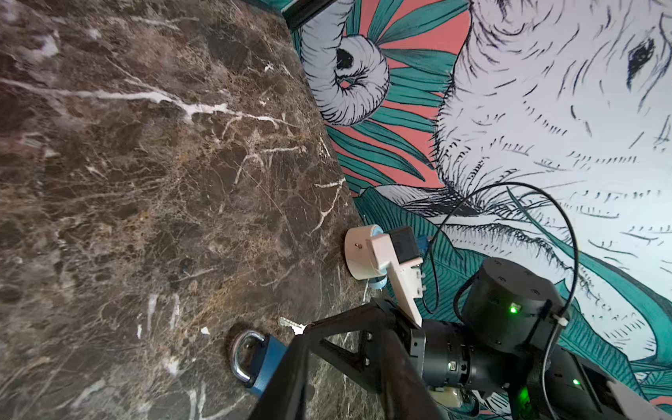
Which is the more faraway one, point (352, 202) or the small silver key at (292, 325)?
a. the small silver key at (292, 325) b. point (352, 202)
b
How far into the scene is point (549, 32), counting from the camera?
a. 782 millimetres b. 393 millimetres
b
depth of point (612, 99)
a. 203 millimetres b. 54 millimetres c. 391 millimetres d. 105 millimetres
c
